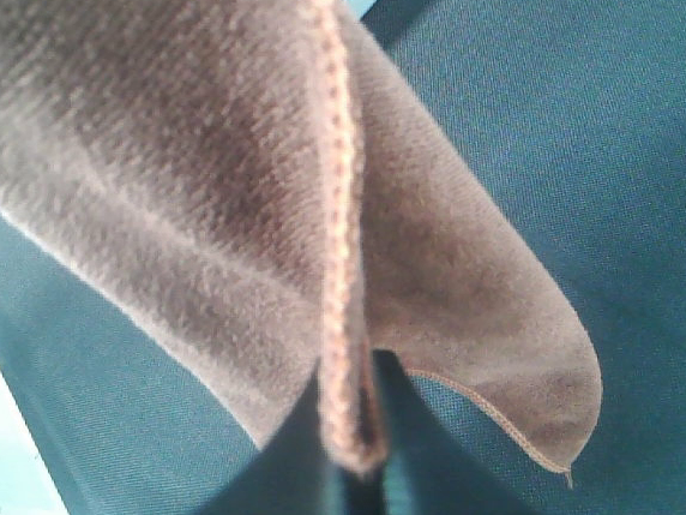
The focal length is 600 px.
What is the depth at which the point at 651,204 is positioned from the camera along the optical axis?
35.1 centimetres

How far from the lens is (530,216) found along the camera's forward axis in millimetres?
373

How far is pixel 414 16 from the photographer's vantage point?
48.0cm

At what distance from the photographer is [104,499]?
0.388 metres

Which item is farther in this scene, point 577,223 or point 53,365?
point 53,365

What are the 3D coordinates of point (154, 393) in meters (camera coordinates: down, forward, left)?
(0.090, 0.409, 0.126)

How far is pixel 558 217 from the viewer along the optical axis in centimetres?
36.7

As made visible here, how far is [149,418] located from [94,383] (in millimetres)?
57

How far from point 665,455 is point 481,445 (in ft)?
0.290

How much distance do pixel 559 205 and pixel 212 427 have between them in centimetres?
25.7

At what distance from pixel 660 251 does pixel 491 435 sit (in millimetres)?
141

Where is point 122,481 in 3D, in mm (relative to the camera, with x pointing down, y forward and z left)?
(141, 389, 139)

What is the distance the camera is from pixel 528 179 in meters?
0.385

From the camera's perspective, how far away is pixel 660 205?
349 mm

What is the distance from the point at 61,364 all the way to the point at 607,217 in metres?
0.386

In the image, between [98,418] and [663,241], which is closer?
[663,241]

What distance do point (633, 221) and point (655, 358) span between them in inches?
3.22

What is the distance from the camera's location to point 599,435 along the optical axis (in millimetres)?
310

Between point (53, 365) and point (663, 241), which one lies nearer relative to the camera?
point (663, 241)

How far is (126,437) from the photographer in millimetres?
402

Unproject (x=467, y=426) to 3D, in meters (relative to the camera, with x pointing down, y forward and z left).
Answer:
(0.093, 0.333, -0.068)
